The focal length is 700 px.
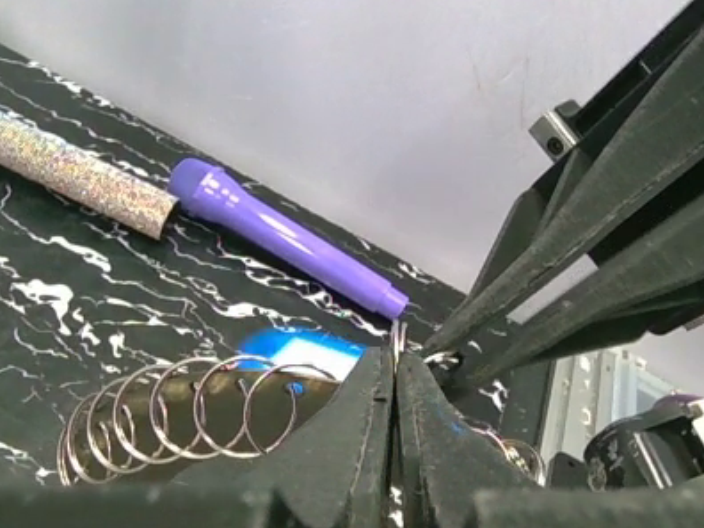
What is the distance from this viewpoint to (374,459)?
9.4 cm

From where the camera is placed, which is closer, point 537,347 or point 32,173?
point 537,347

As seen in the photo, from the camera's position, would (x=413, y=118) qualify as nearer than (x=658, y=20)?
No

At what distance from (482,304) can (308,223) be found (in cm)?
54.7

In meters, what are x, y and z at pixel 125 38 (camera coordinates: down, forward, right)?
(-0.228, 0.726, -0.228)

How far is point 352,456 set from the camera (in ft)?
0.29

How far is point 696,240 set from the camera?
0.14 m

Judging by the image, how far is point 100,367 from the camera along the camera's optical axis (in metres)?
0.48

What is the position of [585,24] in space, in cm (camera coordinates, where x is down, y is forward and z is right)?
(-19.5, 55.6, 19.0)

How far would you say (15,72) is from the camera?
0.71m

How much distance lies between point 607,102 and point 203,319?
0.41 metres

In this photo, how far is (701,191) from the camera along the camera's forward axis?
0.16m

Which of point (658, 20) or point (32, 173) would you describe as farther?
point (32, 173)

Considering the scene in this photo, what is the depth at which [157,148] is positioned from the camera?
2.293ft

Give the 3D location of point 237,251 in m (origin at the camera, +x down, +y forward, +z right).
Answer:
(-0.011, 0.622, -0.100)

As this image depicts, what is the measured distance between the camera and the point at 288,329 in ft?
1.86

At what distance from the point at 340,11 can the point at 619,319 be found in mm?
516

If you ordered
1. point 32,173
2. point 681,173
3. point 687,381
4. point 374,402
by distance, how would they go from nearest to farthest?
point 374,402
point 681,173
point 32,173
point 687,381

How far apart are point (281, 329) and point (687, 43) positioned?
1.453 feet

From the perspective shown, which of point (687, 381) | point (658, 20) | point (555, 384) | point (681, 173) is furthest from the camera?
point (687, 381)

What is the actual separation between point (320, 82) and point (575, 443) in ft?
1.32

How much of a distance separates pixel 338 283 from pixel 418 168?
146 mm

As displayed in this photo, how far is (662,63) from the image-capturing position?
16.8cm
